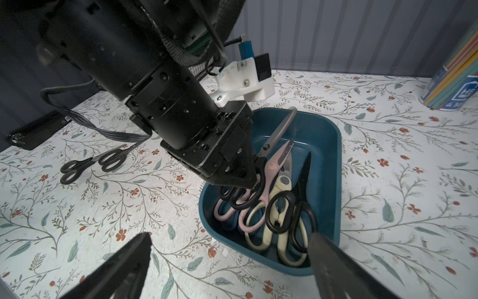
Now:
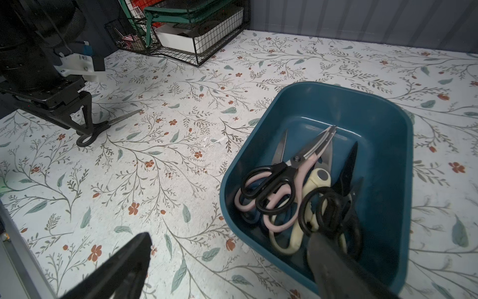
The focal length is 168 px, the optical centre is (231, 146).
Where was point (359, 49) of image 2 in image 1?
[308, 77]
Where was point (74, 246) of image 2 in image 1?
[62, 281]
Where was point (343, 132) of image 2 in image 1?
[299, 145]
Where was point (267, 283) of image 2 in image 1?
[244, 280]
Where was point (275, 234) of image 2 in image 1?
[249, 235]
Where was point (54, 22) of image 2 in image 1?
moved
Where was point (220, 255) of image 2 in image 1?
[203, 263]
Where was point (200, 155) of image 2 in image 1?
[182, 178]
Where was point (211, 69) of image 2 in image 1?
hidden
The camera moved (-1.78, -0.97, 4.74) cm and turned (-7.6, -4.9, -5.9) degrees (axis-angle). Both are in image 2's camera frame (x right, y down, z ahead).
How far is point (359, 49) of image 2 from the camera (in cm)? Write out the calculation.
Same point in image 1: (308, 77)
Lens distortion: small, but non-square pixels can throw off triangulation
Depth by eye ≈ 42.4 cm
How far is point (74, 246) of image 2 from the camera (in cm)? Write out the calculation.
Same point in image 1: (62, 281)
Lens distortion: small, but non-square pixels can throw off triangulation
Depth by eye ≈ 23.4 cm
